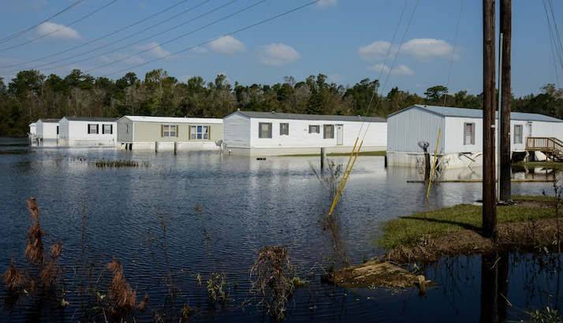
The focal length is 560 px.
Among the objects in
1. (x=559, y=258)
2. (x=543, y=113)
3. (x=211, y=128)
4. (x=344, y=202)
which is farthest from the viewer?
(x=543, y=113)

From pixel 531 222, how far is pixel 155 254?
924 cm

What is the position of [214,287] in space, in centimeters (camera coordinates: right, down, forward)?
(-112, 212, 951)

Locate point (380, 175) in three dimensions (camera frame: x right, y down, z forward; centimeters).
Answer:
(540, 75, 3073)

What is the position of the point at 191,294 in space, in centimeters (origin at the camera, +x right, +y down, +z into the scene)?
(-152, 224, 948)

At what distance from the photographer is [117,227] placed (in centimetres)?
1513

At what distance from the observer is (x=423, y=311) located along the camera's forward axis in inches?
348

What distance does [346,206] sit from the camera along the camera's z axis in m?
19.1

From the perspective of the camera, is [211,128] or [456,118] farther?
[211,128]

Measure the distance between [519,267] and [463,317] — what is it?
343 cm

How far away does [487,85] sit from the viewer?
497 inches

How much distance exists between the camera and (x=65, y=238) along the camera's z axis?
44.6 feet

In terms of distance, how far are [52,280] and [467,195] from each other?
15916 millimetres

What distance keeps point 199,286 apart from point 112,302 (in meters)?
1.70

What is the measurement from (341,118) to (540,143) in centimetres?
1840

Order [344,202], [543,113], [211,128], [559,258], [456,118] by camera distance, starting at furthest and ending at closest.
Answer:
[543,113]
[211,128]
[456,118]
[344,202]
[559,258]

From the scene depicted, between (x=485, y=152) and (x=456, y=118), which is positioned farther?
(x=456, y=118)

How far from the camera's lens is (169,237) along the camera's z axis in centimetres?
1380

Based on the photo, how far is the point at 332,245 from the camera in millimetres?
12961

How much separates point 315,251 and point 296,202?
24.8ft

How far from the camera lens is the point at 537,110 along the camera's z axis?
75188 mm

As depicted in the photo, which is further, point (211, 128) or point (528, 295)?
point (211, 128)

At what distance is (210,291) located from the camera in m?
9.33
